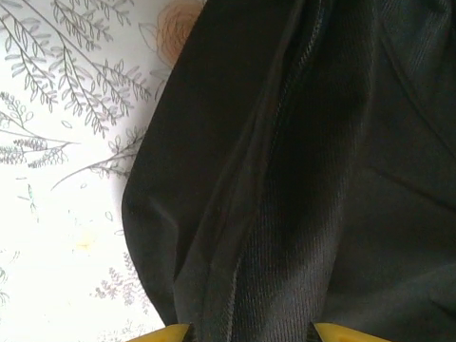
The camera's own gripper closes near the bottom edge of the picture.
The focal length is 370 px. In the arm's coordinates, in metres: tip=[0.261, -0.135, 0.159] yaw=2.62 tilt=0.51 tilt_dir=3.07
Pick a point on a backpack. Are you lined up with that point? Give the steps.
Backpack: at (341, 163)
Where the gripper would land: (205, 285)
Offset right in the image ≈ 0.048 m
Offset up in the image ≈ 0.038 m
Image right, in the arm's axes = (cos(yaw), sin(yaw)) = (cos(2.62), sin(2.62)) = (-0.867, 0.498)
Image up, in the arm's axes = (-sin(yaw), cos(yaw)) = (-0.498, -0.867)
Move = offset right × image right + offset up × image up = 0.048 × (-0.867, 0.498) + 0.038 × (-0.498, -0.867) = (-0.061, -0.009) m
Target = tip + move = (0.261, -0.135) + (-0.061, -0.009) = (0.200, -0.144) m
Length of the move = √((-0.061)² + (-0.009)²) = 0.062 m
Lined up (within 0.02 m)? 0.062 ≥ 0.02, so no
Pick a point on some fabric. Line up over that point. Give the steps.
Fabric: at (56, 64)
Where the gripper would land: (205, 285)
Offset right in the image ≈ -0.035 m
Offset up in the image ≈ 0.084 m
Image right, in the arm's axes = (cos(yaw), sin(yaw)) = (cos(2.62), sin(2.62)) = (-0.867, 0.498)
Image up, in the arm's axes = (-sin(yaw), cos(yaw)) = (-0.498, -0.867)
Move = offset right × image right + offset up × image up = -0.035 × (-0.867, 0.498) + 0.084 × (-0.498, -0.867) = (-0.011, -0.090) m
Target = tip + move = (0.261, -0.135) + (-0.011, -0.090) = (0.250, -0.225) m
Length of the move = √((-0.011)² + (-0.090)²) = 0.091 m
Lined up before moving (within 0.02 m)? 0.091 ≥ 0.02, so no
